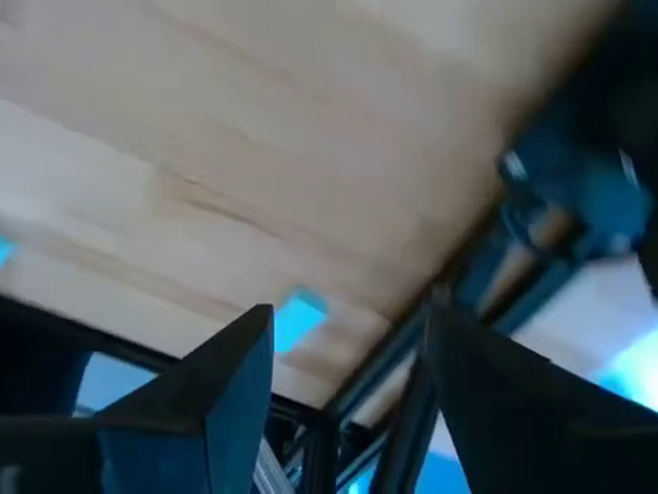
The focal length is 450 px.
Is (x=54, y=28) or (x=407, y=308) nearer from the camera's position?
(x=54, y=28)

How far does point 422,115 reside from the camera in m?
0.261

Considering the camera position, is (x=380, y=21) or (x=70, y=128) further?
(x=70, y=128)

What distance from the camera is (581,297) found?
31.7cm

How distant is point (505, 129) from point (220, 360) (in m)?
0.243

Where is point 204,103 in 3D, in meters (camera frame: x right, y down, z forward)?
(-0.075, -0.087, 0.265)

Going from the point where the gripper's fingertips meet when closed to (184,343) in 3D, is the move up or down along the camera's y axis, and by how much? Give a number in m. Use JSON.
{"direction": "down", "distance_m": 0.069}

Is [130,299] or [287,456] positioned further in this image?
[287,456]

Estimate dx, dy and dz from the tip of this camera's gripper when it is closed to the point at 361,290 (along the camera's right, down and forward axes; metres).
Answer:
(0.018, 0.015, 0.232)

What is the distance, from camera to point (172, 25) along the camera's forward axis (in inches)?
9.45

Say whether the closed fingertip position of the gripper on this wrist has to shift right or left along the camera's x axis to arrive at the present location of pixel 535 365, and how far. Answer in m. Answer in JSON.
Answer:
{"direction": "right", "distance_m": 0.027}

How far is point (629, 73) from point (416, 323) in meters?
0.204

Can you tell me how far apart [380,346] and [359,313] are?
0.037 metres

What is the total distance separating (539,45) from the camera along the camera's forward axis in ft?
0.775

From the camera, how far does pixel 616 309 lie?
1.051 ft

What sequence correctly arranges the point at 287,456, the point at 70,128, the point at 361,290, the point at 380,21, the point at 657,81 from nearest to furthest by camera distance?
the point at 657,81 < the point at 380,21 < the point at 70,128 < the point at 361,290 < the point at 287,456

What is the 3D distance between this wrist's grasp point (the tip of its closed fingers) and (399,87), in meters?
0.183

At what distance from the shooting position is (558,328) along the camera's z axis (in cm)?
33.5

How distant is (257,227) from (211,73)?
107 mm

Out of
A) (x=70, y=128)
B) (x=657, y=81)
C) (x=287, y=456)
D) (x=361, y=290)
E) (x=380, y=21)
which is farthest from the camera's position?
(x=287, y=456)

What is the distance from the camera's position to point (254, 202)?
30.3 cm

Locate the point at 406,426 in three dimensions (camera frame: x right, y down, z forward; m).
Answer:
(0.050, 0.116, 0.291)

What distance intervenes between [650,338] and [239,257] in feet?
1.026

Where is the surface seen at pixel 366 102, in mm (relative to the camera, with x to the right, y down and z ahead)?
(22, -84, 259)

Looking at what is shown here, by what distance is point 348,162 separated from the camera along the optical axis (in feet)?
0.923

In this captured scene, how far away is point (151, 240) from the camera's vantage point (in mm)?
328

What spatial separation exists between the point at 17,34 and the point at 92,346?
0.261 meters
